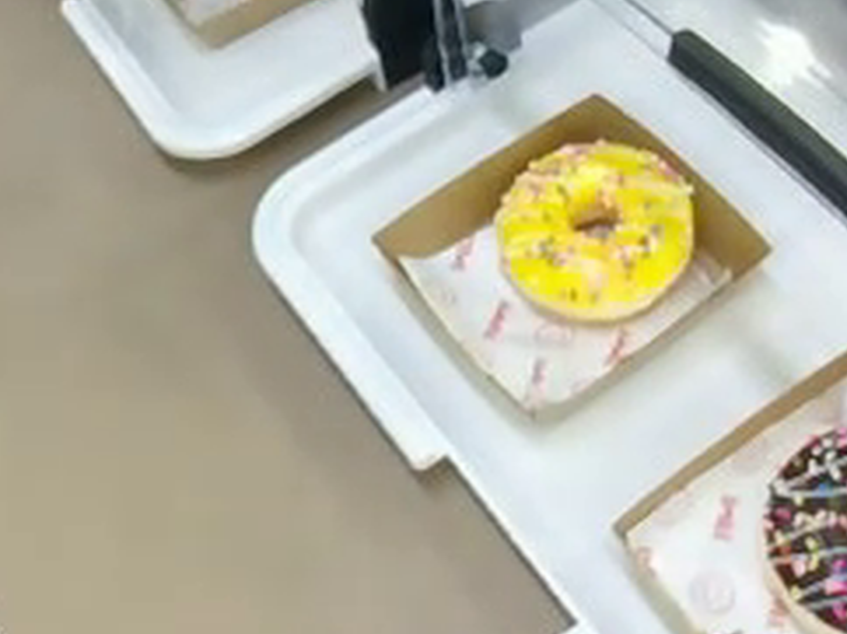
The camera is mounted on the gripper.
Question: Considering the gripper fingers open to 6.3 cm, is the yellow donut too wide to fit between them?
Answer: yep

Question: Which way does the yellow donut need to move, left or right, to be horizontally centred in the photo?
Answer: left

